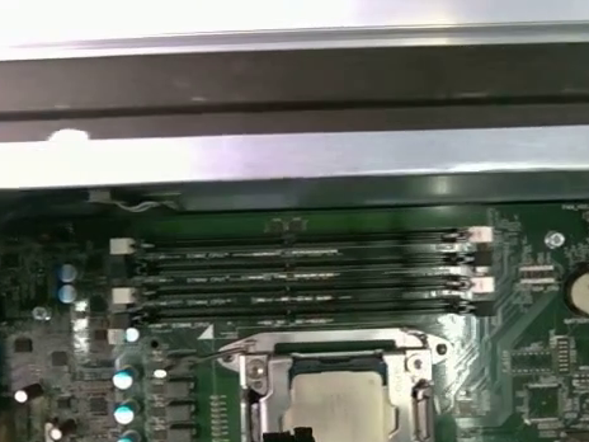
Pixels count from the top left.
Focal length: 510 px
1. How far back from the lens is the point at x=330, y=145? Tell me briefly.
I'd say 7.4 cm.
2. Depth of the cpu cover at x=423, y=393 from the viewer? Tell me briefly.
That's 21.5 cm.
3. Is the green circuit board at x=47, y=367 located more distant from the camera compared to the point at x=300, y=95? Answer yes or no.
Yes.
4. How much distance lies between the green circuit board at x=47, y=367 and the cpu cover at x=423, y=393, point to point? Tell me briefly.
Around 16.4 cm, point to point.
